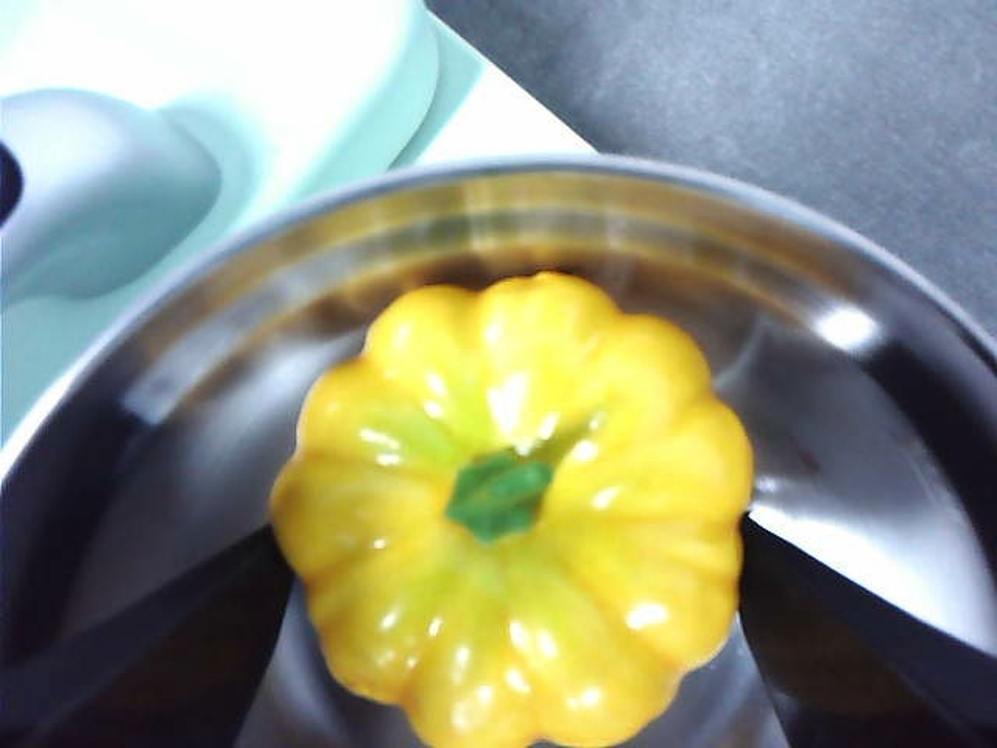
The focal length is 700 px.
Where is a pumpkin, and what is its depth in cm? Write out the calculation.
Pixel: (514, 505)
Edge pixels: (273, 510), (742, 510)
Apparent span = 742 - 273 = 469 px
Real span ≈ 7.2 cm
Depth = focal length * real span / apparent span = 700 * 7.2 / 469 = 10.7 cm
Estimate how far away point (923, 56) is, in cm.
23.0
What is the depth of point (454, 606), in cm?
10.1
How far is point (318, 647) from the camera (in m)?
0.147
